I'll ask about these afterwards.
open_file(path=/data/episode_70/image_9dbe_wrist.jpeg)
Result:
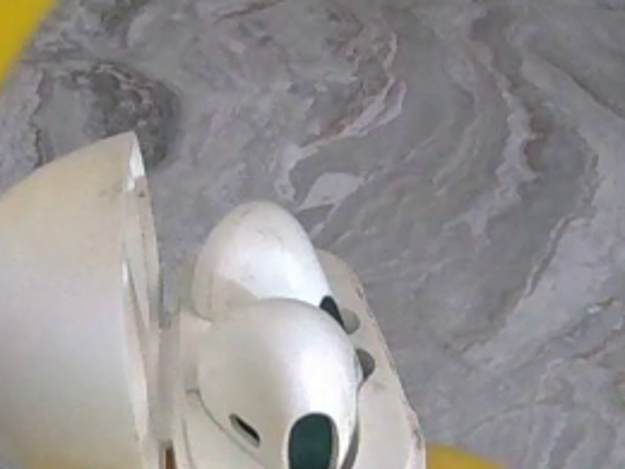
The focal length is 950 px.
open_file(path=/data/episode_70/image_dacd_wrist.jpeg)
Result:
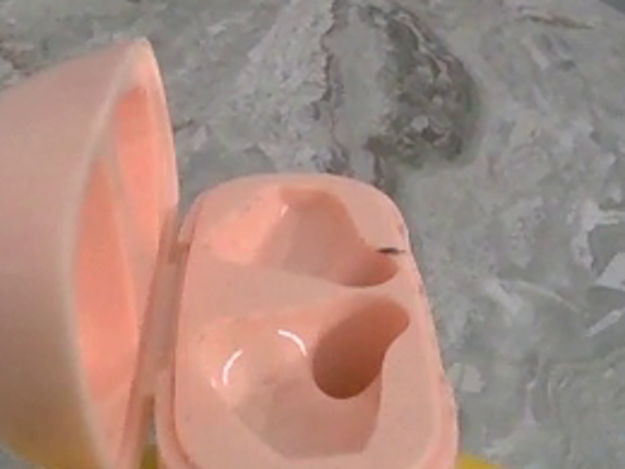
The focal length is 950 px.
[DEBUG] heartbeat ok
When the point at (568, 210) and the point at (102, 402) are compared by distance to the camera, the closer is the point at (102, 402).
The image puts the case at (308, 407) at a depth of 7.0 centimetres.
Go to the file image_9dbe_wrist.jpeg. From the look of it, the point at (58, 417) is 6.7 centimetres from the camera.
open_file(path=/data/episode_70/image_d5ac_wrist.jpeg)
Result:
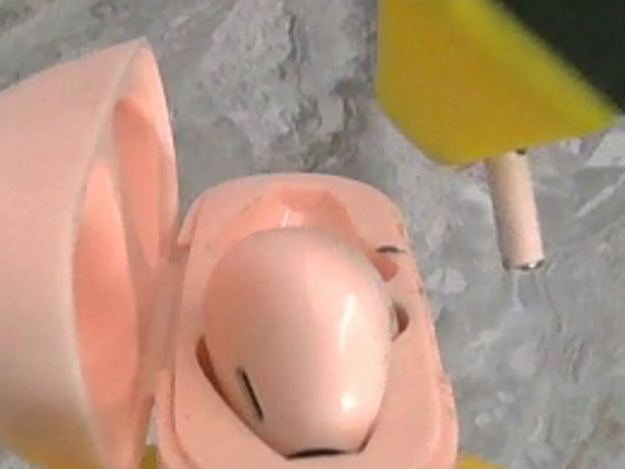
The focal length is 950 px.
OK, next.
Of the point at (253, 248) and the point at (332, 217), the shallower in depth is the point at (253, 248).
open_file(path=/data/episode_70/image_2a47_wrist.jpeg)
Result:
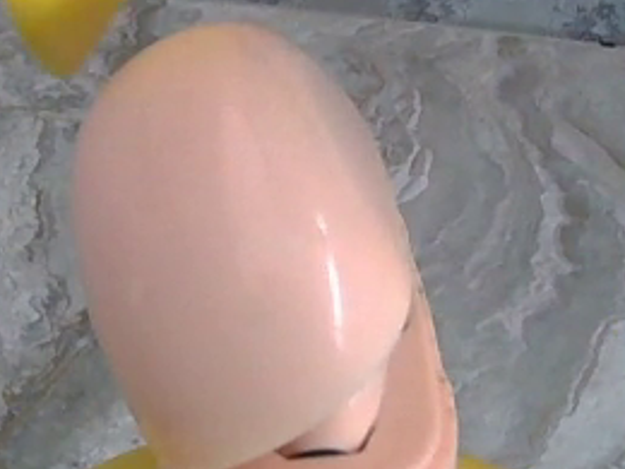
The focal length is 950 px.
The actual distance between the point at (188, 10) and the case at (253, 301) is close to 55.2 centimetres.
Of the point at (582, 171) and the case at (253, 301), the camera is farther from the point at (582, 171).
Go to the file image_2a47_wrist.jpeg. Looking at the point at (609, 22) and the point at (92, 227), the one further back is the point at (609, 22).
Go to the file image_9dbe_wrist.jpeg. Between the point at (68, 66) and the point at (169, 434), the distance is 48.2 centimetres.
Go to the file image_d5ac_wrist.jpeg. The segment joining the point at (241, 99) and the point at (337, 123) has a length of 4.1 centimetres.
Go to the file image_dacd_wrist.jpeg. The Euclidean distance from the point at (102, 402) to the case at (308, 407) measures 1.5 centimetres.
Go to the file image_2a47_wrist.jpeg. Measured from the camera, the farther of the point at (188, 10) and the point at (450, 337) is the point at (188, 10).
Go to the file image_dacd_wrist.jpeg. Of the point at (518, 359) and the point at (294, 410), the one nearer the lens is the point at (294, 410).
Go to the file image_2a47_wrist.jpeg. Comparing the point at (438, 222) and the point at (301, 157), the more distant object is the point at (438, 222).
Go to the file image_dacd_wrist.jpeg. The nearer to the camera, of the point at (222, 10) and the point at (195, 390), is the point at (195, 390).
